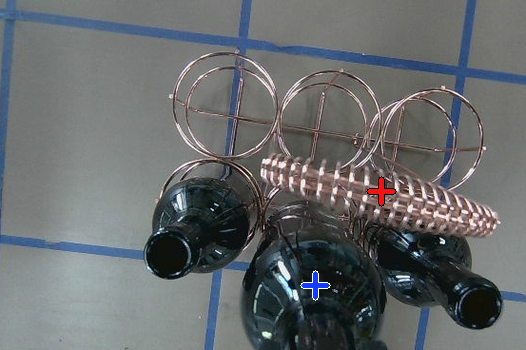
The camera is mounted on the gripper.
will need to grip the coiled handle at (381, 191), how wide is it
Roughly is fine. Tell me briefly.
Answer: The coiled handle at (381, 191): about 2 centimeters.
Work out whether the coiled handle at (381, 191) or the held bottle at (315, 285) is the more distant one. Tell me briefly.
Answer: The held bottle, by depth.
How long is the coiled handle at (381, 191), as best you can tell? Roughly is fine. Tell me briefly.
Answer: I'd guess 9 centimeters.
